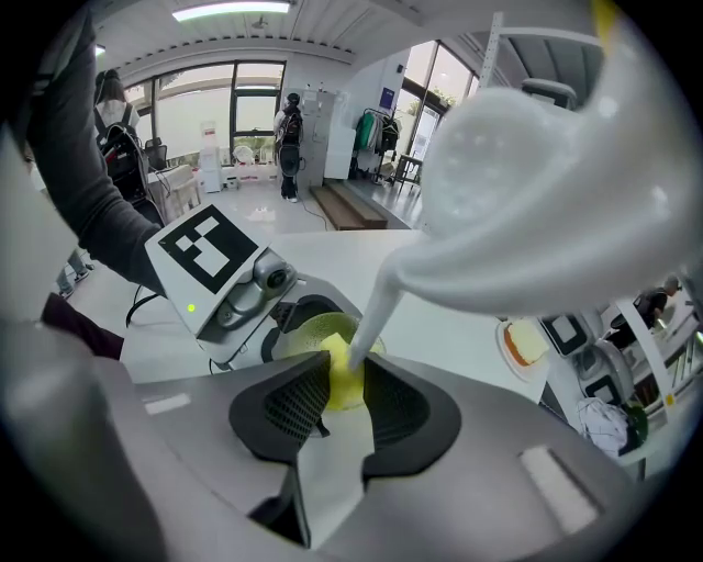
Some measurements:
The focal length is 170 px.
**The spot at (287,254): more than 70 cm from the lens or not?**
no

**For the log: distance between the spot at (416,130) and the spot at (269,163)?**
A string stretched from the spot at (416,130) to the spot at (269,163) would measure 371 cm.

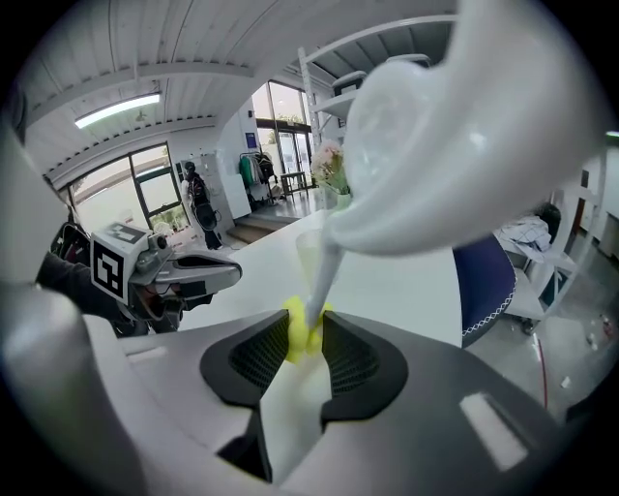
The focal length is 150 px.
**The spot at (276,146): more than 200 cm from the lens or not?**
yes

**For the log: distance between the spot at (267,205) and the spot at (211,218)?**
A string stretched from the spot at (267,205) to the spot at (211,218) would measure 179 cm.

